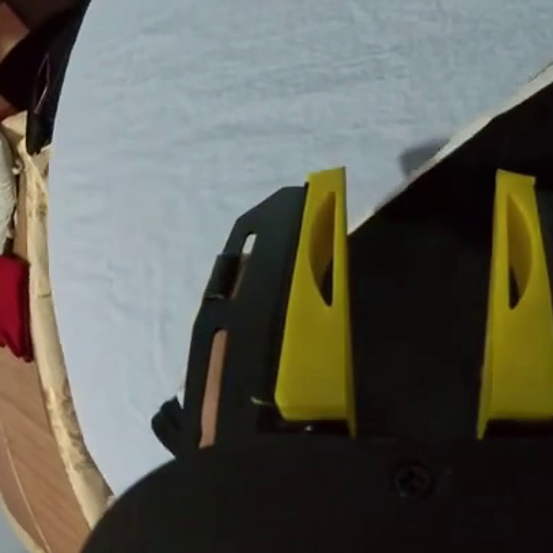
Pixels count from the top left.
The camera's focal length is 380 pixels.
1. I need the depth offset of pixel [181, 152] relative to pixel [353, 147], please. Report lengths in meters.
around 0.087 meters
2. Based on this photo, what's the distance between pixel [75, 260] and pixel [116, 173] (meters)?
around 0.115 meters
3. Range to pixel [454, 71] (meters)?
around 0.178 meters
